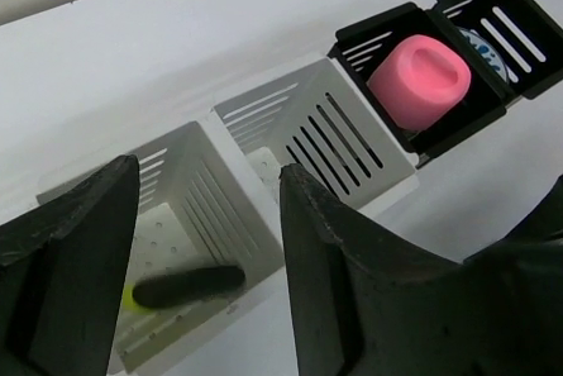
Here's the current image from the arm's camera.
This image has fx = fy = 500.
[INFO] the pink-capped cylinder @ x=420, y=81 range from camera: 245 mm
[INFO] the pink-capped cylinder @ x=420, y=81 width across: 43 mm
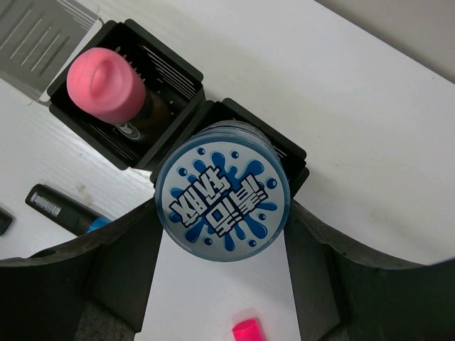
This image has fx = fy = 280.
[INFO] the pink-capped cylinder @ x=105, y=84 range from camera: 166 mm
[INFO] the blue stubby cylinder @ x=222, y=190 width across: 61 mm
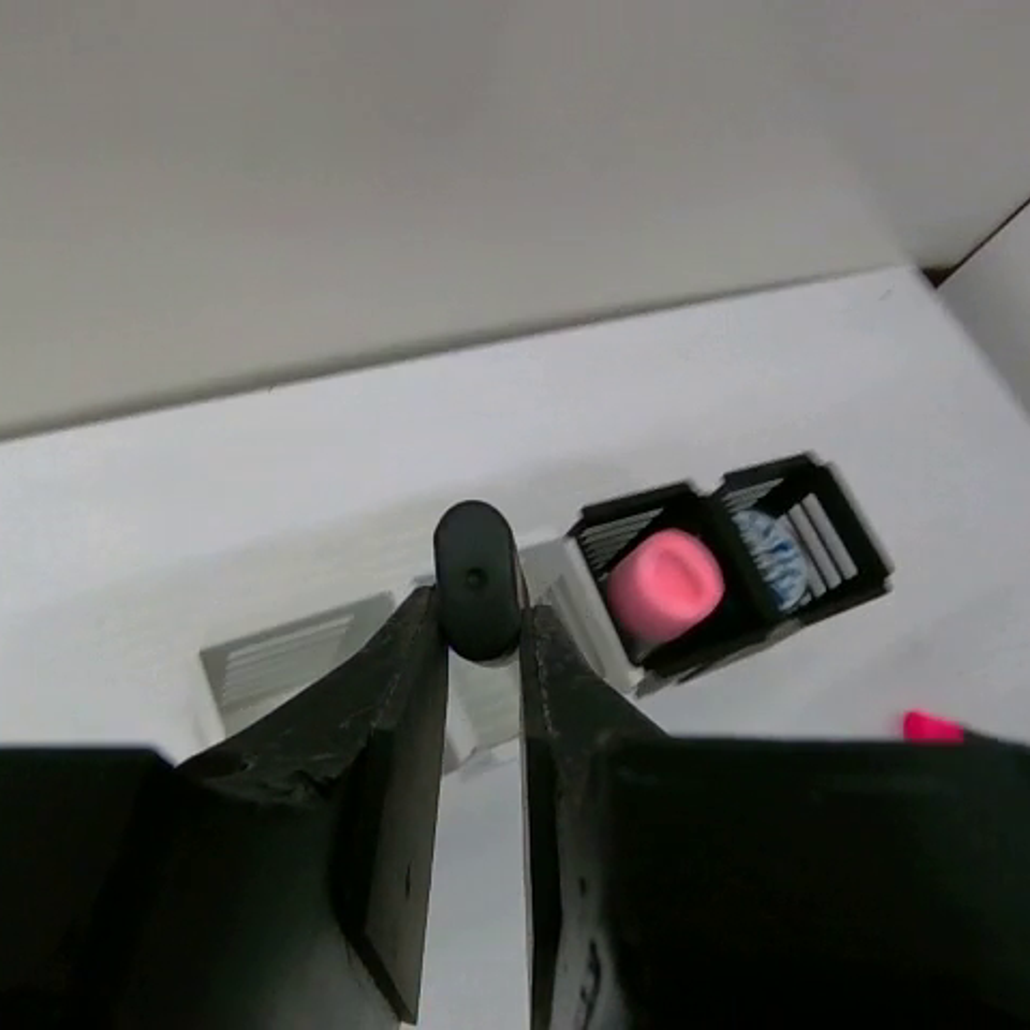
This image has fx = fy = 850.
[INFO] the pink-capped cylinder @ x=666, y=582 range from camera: 358 mm
